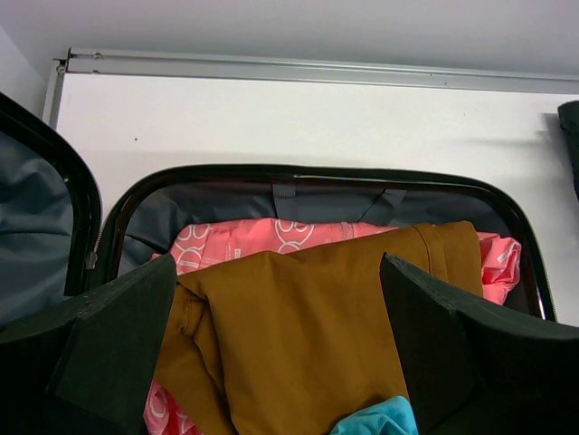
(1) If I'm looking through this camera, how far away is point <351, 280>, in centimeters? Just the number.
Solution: 31.4
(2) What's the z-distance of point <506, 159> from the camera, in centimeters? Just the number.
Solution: 52.2
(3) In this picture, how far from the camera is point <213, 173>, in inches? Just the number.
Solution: 13.1
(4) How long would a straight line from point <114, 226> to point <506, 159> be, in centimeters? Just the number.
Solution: 52.8
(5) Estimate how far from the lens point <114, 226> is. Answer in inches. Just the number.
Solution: 12.0
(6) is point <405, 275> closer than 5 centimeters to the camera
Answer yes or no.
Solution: No.
